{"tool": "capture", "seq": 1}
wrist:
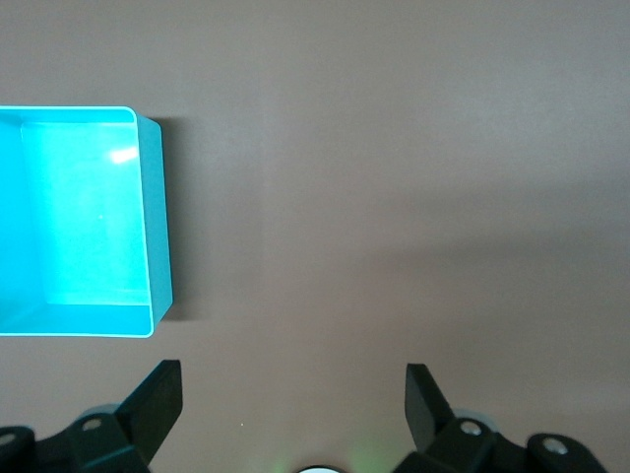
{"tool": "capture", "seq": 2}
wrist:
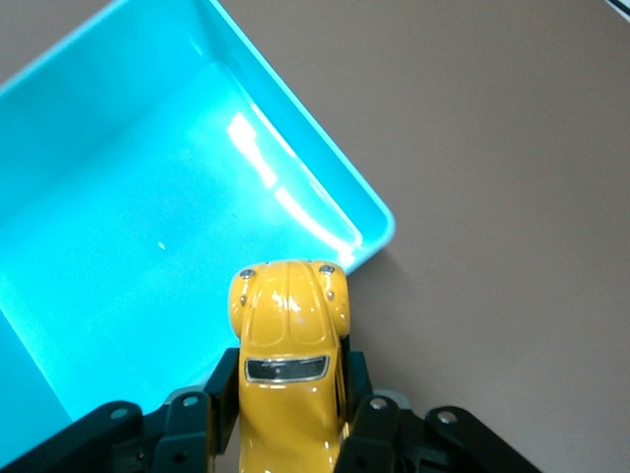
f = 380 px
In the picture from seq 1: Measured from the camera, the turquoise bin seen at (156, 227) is 0.565m away.
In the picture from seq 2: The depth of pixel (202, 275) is 0.337m.
